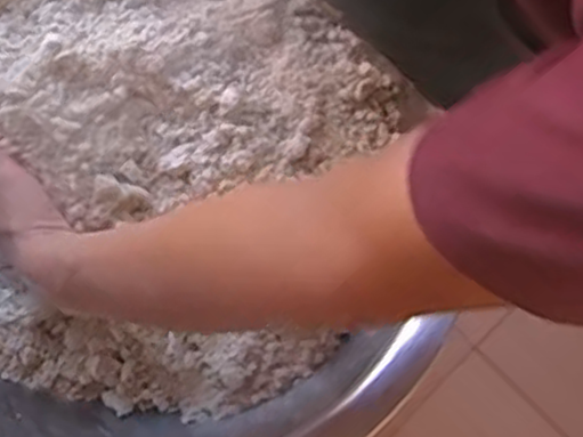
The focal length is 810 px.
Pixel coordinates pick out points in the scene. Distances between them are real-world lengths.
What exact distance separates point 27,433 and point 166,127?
0.781 feet

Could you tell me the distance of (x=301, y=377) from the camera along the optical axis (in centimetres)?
58.7

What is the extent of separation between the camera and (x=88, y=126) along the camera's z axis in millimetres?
566

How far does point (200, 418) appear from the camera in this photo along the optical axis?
0.593 meters

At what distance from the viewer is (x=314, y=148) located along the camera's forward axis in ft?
1.965

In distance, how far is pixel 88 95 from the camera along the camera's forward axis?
1.871 feet

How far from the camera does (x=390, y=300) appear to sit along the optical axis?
0.366 m

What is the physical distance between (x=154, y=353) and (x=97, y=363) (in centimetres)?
4.5

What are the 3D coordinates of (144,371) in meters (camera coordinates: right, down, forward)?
(-0.112, 0.115, 0.607)

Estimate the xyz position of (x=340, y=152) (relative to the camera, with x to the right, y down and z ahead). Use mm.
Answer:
(31, -48, 603)

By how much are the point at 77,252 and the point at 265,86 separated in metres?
0.192

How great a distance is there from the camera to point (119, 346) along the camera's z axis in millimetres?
608

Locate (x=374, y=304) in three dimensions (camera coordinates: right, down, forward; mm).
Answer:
(33, 37, 372)

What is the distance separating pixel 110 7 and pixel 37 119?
0.352 ft

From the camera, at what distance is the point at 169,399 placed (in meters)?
0.605

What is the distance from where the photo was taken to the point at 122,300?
18.50 inches

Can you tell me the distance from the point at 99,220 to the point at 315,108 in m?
0.174
